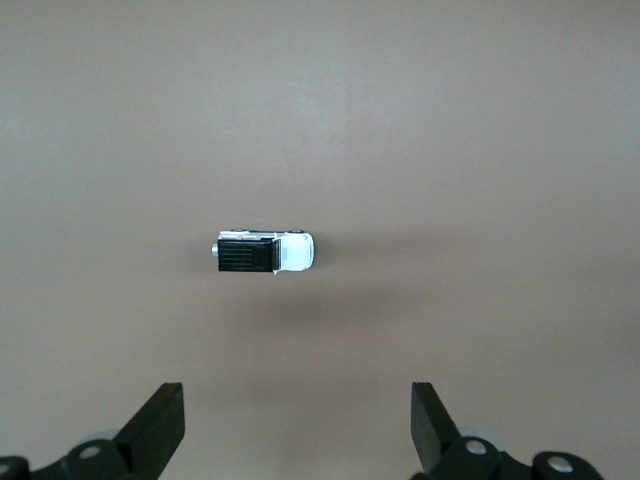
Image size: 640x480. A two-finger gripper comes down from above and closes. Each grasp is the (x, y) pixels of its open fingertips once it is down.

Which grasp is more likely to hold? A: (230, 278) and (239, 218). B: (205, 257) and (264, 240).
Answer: A

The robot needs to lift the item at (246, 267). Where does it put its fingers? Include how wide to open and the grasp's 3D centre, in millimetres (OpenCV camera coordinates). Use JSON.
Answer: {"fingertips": [[262, 224], [264, 274]], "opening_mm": 68, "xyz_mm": [-79, 7, 519]}

